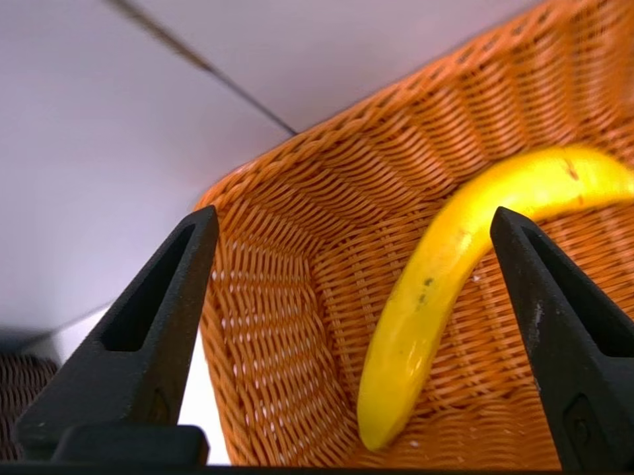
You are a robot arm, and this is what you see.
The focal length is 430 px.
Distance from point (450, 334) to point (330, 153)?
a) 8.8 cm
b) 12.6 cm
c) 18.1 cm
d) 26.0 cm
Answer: b
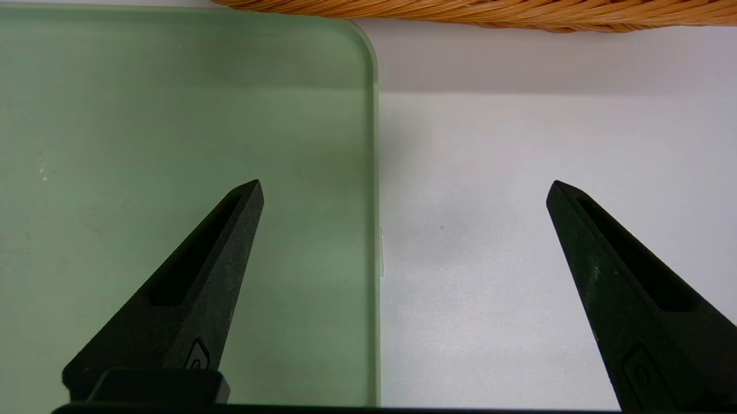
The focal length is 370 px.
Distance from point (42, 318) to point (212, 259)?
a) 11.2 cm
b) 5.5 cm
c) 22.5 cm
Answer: c
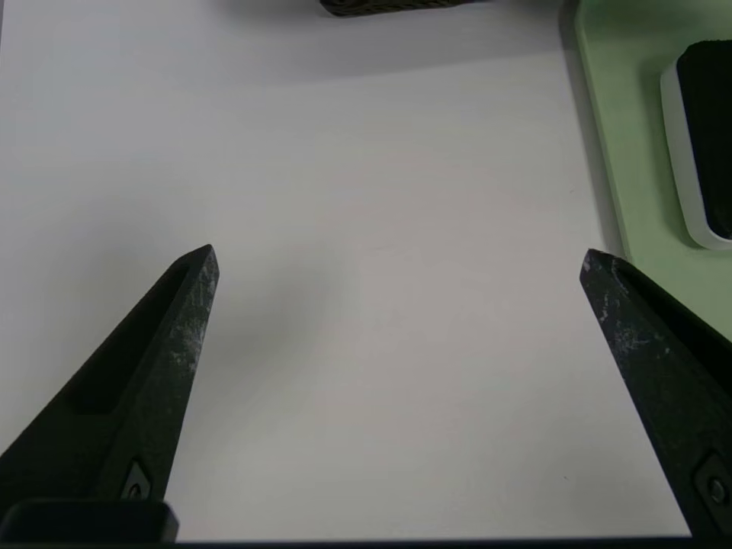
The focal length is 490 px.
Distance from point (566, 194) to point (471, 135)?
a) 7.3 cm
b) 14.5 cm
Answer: a
